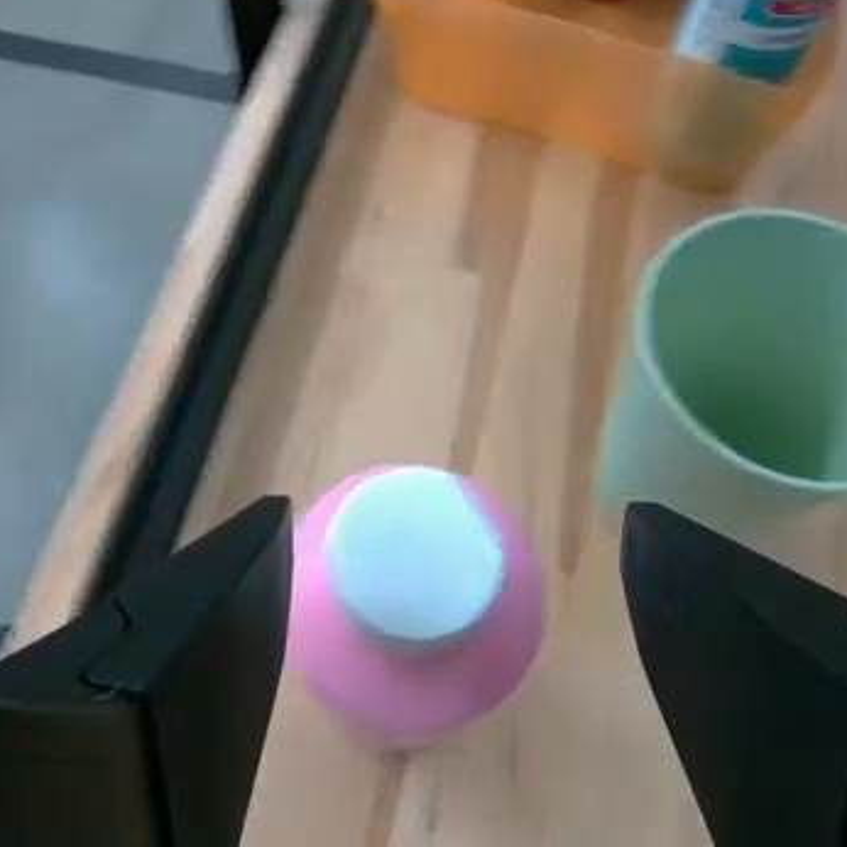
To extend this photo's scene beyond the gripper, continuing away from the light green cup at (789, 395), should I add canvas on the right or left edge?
left
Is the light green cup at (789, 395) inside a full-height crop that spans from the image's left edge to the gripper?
no
